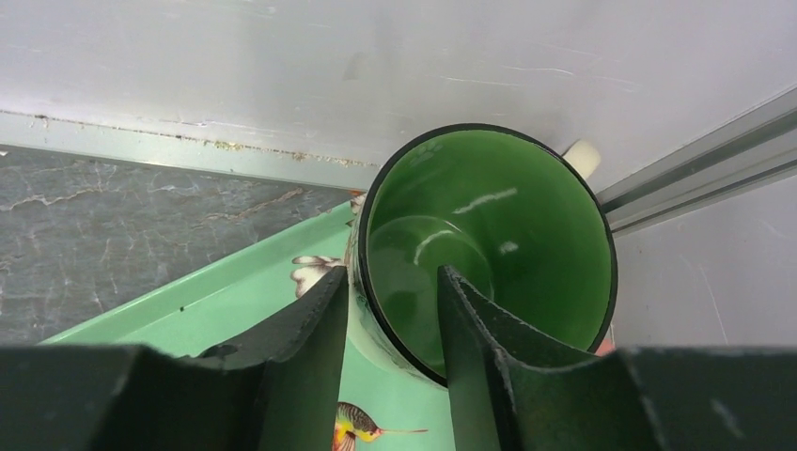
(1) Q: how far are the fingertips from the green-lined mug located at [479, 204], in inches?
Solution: 2.6
